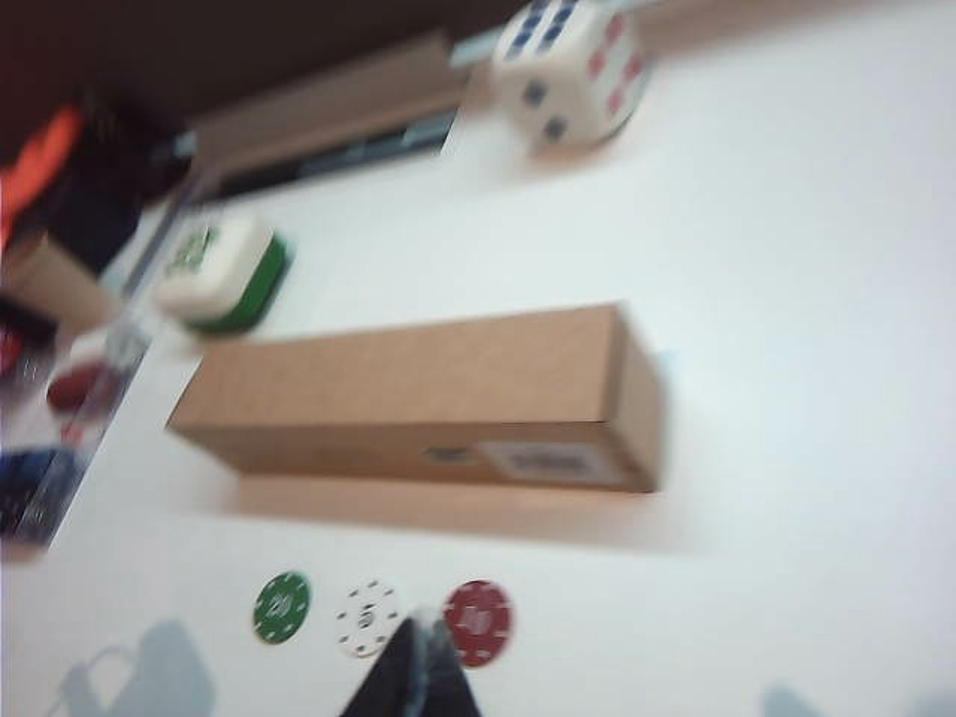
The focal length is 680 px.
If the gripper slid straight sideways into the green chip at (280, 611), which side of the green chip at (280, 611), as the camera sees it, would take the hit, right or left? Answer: right
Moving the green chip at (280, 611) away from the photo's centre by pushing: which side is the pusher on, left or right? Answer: right
